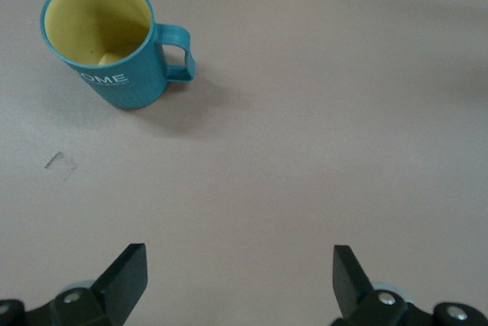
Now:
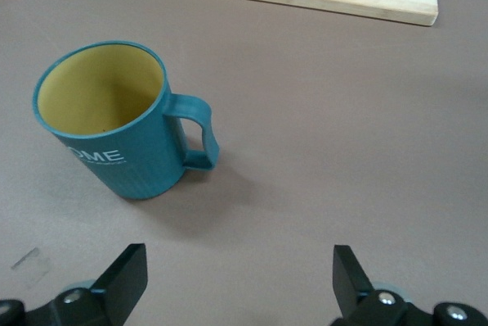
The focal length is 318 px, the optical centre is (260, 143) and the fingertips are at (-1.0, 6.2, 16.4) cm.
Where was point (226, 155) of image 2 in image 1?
[200, 67]
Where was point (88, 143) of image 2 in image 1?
[101, 71]
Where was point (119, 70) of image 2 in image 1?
out of view
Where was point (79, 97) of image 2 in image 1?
[72, 25]
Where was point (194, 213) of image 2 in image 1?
[180, 116]
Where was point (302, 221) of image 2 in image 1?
[265, 116]
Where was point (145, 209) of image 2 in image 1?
[141, 115]
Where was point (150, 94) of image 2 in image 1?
[131, 19]
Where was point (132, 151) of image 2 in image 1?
[133, 73]
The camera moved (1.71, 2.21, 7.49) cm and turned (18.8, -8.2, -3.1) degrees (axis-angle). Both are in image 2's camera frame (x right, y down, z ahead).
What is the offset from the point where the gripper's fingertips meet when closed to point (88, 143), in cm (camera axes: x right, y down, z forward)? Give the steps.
Match in image 1: (101, 71)
Lens distortion: small
Without the rotation = (101, 71) rotated by (-18.8, 8.2, 3.1) degrees = (158, 171)
Disparity in x = 158 - 88 = 70 px
Pixels from centre = 158 - 260 = -102 px
Depth = (focal length * move right - pixels from centre * move ahead) / disparity = (318 * 1.71 - (-102) * 7.49) / 70 = (543.78 - (-763.98)) / 70 = 1307.76 / 70 = 18.7 cm
Right of the camera = (x - centre x) * depth / focal length = (88 - 260) * 18.7 / 318 = -10.1 cm
Down from the camera = (y - centre y) * depth / focal length = (143 - 143) * 18.7 / 318 = 0.0 cm
From the fingertips = (right, down, depth) - fingertips = (-10.1, 0.0, 18.7) - (-1.0, 6.2, 16.4) = (-9.1, -6.2, 2.3) cm
Is that point where the fingertips would close? no
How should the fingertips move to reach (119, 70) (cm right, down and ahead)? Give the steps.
Match in image 1: out of view, so can't triangulate
Depth ~ 23.9 cm
Right of the camera = (x - centre x) * depth / focal length = (119 - 260) * 23.9 / 318 = -10.6 cm
Down from the camera = (y - centre y) * depth / focal length = (70 - 143) * 23.9 / 318 = -5.5 cm
From the fingertips = (right, down, depth) - fingertips = (-10.6, -5.5, 23.9) - (-1.0, 6.2, 16.4) = (-9.6, -11.7, 7.5) cm
Is that point where the fingertips would close? no
